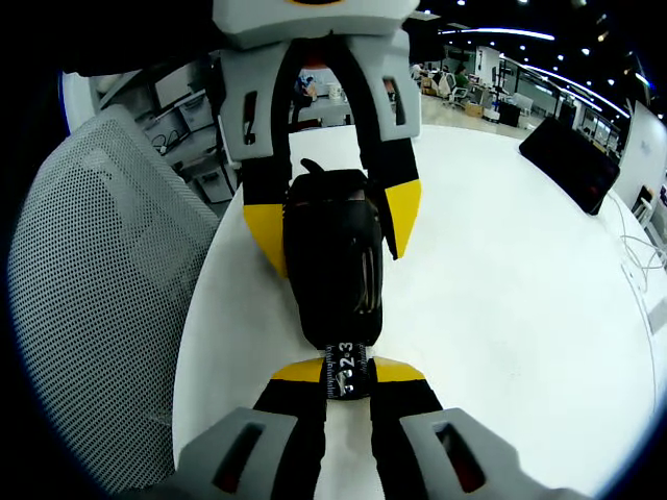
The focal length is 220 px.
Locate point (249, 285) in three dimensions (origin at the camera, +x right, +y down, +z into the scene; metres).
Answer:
(-0.075, 0.024, 0.168)

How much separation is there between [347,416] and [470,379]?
80 millimetres

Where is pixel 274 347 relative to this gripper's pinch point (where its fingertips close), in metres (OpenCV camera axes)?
(-0.049, -0.001, 0.009)

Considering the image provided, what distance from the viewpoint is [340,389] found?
10.3cm

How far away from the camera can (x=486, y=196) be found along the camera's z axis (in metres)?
0.226

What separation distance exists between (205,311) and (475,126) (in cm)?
362.3

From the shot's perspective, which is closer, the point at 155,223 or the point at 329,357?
the point at 329,357

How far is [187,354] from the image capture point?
12.8cm

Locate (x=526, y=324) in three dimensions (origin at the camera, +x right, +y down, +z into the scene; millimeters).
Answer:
(145, 53, 123)

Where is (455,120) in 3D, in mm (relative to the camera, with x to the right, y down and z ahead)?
(1684, -2016, 2515)

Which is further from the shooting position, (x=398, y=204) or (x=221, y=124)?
(x=398, y=204)

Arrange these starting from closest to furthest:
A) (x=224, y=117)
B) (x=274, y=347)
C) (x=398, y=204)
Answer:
(x=224, y=117), (x=398, y=204), (x=274, y=347)

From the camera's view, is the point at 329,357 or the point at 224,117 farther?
the point at 329,357

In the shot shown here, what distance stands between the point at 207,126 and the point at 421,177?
1.311 m

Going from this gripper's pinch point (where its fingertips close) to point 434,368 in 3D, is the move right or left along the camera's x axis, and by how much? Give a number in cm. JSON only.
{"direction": "right", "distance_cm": 5.3}

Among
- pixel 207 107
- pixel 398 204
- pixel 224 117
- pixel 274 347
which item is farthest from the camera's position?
pixel 207 107

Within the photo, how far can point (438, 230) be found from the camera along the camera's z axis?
0.631 ft

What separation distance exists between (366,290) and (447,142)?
376mm

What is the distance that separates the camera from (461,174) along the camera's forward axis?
259 mm

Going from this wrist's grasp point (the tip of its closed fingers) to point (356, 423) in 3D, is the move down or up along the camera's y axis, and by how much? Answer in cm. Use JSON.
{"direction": "down", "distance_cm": 3.4}

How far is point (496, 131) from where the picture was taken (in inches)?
91.89

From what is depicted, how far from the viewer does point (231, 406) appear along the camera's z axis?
0.347 feet

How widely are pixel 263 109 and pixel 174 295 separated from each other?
0.183m

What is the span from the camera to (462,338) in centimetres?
12.7

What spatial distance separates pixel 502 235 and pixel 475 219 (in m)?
0.035

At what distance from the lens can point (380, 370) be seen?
90 millimetres

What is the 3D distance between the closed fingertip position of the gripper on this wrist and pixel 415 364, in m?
0.042
